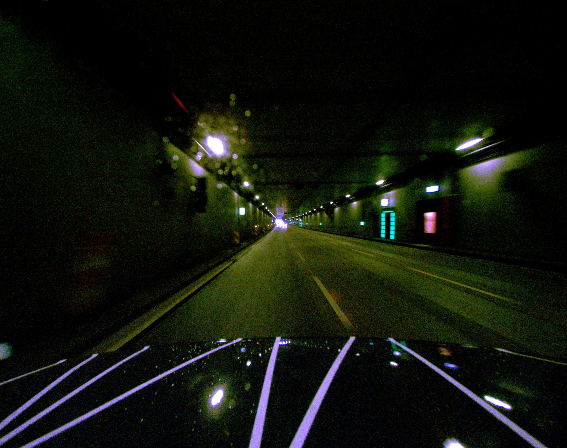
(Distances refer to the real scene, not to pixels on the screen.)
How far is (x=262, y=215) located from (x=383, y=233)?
25.6 metres

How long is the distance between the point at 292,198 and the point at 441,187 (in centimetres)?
1923

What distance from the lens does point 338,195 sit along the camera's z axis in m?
27.9

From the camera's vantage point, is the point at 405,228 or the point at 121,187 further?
the point at 405,228

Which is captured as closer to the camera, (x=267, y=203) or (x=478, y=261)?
(x=478, y=261)

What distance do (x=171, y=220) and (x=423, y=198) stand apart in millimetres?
14322

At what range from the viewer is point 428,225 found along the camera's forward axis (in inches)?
512

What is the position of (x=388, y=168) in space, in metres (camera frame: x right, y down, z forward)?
(6.94, -3.61, 14.66)

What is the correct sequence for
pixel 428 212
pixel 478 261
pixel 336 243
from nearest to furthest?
pixel 478 261
pixel 428 212
pixel 336 243

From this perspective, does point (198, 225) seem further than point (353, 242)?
No

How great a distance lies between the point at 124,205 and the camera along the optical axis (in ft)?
15.9

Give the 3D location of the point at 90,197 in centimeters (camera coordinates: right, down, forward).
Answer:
(-358, -49, 400)

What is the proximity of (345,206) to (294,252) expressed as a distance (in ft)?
66.0

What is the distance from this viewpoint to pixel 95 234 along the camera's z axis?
4.05m

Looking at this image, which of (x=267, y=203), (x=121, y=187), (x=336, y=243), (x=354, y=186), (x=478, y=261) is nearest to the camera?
(x=121, y=187)

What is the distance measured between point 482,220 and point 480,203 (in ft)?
2.62

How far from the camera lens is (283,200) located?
3280 cm

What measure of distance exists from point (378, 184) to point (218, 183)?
1478 centimetres

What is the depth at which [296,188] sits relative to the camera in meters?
21.1

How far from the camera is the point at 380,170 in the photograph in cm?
1483

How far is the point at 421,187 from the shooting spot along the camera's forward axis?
1421 cm

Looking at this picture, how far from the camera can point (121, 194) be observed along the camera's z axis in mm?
4769

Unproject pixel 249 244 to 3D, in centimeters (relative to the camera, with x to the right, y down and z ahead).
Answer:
(-282, 169, 1830)
